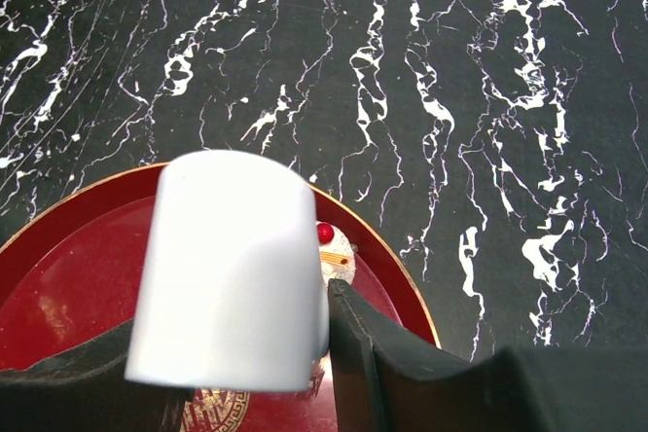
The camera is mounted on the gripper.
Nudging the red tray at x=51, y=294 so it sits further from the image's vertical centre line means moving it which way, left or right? left
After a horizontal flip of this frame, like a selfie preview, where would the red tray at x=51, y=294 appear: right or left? right
